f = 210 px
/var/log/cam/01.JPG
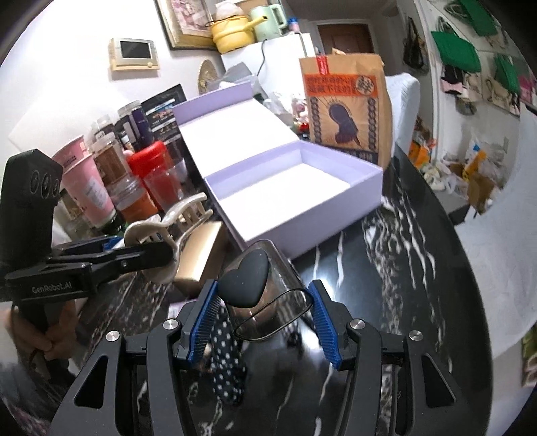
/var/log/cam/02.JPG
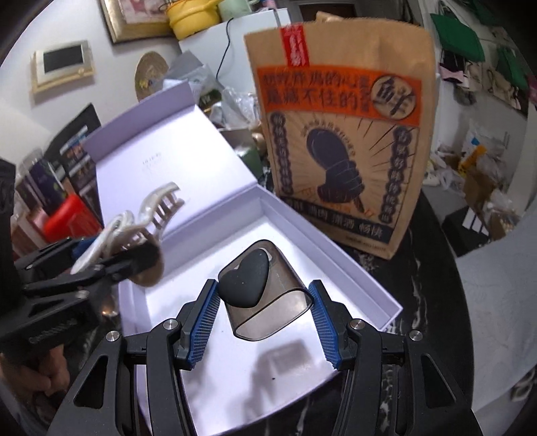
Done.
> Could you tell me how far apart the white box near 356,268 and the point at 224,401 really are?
17.1 centimetres
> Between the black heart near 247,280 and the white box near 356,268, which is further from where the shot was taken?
the white box
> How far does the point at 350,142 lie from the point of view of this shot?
14.9 centimetres
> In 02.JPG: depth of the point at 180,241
24.7 centimetres
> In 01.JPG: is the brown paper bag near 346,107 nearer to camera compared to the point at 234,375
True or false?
false
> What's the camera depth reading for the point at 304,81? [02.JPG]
13.2 centimetres
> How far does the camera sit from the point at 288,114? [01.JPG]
45.9 centimetres
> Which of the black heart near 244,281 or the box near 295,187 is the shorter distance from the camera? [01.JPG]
the black heart
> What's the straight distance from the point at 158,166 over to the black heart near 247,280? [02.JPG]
25.3 centimetres
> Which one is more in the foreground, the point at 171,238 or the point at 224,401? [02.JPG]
the point at 224,401
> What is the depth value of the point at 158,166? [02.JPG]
26.6 centimetres
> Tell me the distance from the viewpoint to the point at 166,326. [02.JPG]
7.2 centimetres
